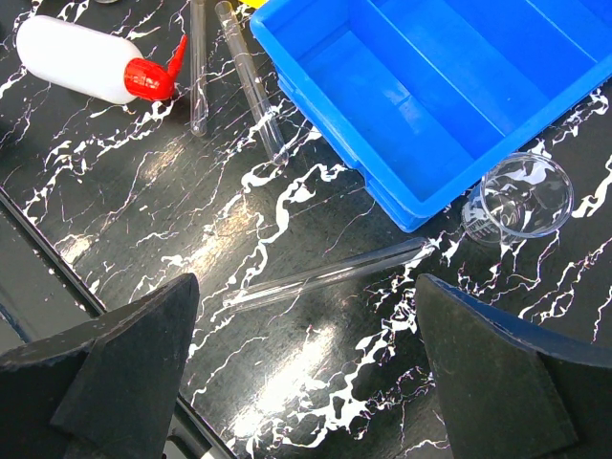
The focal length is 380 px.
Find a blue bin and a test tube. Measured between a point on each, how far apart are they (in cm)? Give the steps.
Blue bin: at (424, 91), depth ≈ 31.1 cm
Test tube: at (253, 296), depth ≈ 32.7 cm
Gap in the image plane ≈ 22.6 cm
Depth gap = 32.7 - 31.1 = 1.6 cm
Total distance = sqrt(gap in the image plane^2 + depth gap^2) = sqrt(22.6^2 + 1.6^2) = 22.7 cm
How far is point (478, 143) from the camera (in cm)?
29.1
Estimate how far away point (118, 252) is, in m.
0.352
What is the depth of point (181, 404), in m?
0.320
